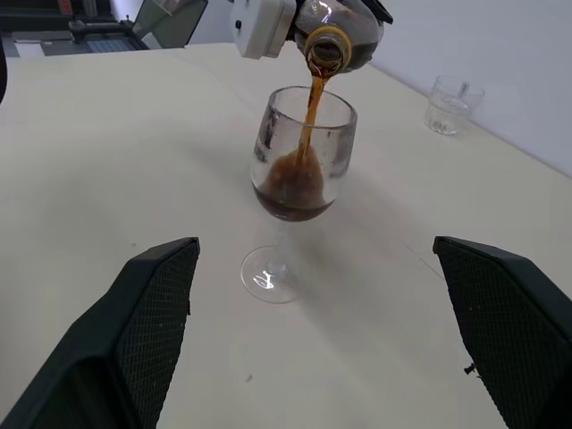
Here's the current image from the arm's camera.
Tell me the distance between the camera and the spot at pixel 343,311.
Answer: Roughly 327 mm
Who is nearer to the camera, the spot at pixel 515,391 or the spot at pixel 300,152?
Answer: The spot at pixel 515,391
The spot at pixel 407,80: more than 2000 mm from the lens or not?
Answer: No
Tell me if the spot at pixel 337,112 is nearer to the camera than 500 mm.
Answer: Yes
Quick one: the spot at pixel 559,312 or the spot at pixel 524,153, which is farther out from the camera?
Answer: The spot at pixel 524,153
